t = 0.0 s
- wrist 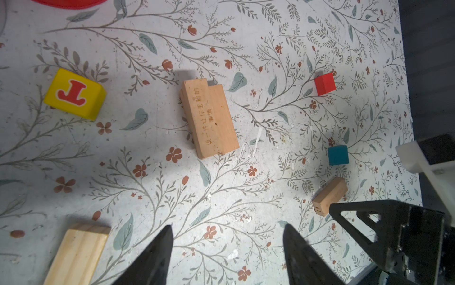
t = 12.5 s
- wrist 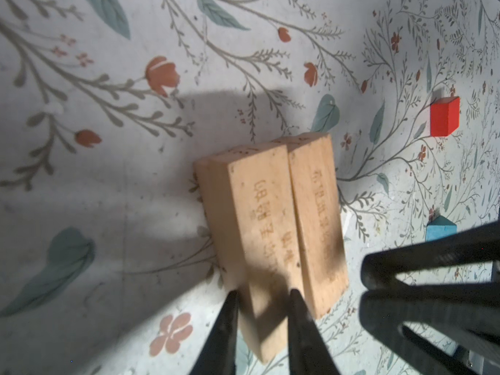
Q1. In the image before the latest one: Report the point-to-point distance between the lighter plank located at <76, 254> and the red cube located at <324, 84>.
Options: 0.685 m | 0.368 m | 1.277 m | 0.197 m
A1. 0.368 m

